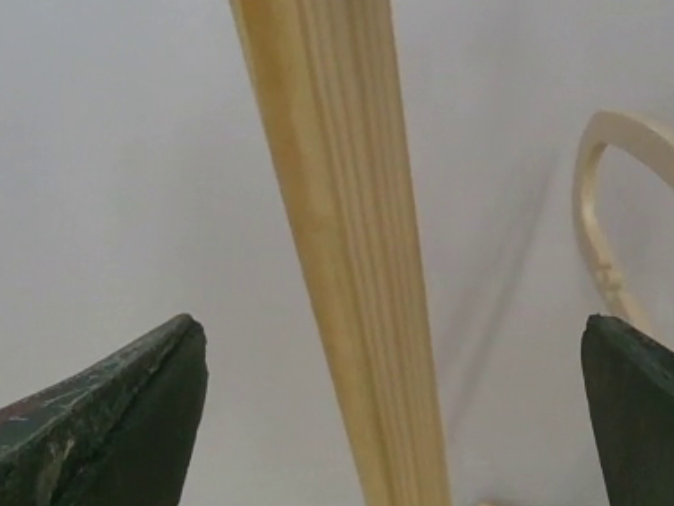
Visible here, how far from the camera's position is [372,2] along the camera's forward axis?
203 millimetres

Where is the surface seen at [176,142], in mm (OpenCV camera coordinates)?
(-83, -59, 416)

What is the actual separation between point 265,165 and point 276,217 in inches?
1.36

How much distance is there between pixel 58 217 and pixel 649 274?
0.351m

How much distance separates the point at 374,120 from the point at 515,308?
296 mm

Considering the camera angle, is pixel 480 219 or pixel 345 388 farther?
pixel 480 219

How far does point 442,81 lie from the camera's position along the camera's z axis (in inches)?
15.29

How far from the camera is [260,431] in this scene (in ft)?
1.856

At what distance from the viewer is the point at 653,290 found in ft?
1.542

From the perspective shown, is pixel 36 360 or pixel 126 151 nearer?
pixel 126 151

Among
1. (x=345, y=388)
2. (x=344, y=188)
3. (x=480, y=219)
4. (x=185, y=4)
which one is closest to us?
(x=344, y=188)

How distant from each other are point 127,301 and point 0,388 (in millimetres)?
130

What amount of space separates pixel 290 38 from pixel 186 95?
232 millimetres

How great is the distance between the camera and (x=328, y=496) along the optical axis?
0.613 metres

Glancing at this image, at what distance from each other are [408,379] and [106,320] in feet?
0.871

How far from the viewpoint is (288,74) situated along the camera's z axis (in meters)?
0.185

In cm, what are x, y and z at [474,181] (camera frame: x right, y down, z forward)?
(7.8, -4.0, 42.7)

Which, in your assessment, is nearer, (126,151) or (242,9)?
(242,9)

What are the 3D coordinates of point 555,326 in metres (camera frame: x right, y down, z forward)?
(0.143, 0.048, 0.495)

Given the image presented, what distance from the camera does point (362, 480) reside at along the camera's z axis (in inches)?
12.60

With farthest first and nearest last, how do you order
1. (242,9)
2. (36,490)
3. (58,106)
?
(58,106) → (242,9) → (36,490)

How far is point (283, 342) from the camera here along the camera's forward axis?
0.508 m

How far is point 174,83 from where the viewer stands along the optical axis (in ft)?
1.293
